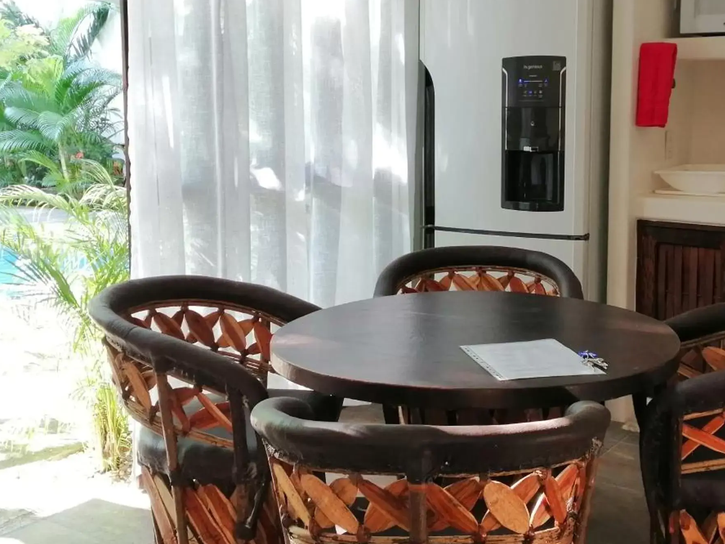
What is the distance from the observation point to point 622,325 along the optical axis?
7.28 feet

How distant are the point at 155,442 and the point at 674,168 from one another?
249 centimetres

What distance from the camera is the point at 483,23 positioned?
11.7ft

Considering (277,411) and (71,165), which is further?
(71,165)

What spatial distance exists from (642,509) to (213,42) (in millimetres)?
1950

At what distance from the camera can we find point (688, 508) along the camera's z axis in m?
2.00

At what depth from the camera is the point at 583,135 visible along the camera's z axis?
3.50 meters

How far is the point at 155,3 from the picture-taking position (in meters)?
2.86

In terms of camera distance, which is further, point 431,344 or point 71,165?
point 71,165

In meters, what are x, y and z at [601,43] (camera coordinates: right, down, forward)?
(0.89, -0.85, 3.52)

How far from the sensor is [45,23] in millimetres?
5948

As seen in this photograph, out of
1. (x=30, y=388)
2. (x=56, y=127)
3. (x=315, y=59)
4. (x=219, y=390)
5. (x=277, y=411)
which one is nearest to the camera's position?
(x=277, y=411)

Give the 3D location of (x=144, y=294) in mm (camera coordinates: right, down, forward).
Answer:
(-538, 54, 2463)

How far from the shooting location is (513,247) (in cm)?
338

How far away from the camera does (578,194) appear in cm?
353

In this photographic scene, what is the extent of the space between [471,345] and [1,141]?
4921mm

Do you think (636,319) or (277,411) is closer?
(277,411)

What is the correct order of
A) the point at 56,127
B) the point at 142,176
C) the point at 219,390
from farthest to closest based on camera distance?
the point at 56,127, the point at 142,176, the point at 219,390

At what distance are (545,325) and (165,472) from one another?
91cm

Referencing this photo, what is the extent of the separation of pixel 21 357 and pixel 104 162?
56.3 inches

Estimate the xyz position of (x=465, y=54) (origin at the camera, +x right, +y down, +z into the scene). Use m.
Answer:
(0.40, -0.83, 3.65)

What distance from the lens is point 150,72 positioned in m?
2.87

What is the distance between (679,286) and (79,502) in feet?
7.17
